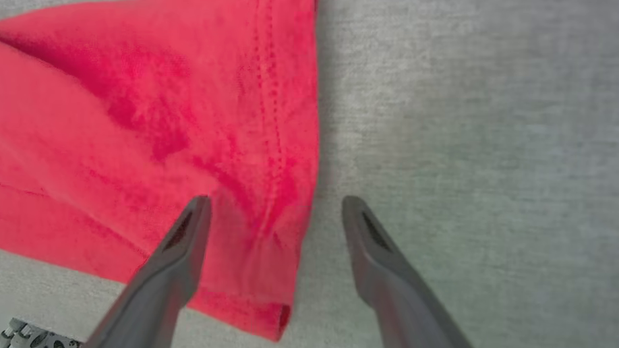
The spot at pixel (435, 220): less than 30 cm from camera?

yes

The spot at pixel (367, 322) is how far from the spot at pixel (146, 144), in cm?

10.9

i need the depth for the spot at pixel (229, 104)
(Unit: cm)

11.3

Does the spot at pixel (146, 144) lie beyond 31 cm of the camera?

no

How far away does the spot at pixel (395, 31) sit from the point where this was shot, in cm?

10.6

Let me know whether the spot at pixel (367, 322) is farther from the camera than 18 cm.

no

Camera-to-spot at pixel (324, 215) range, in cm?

12.0

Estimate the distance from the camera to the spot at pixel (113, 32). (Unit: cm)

11.8

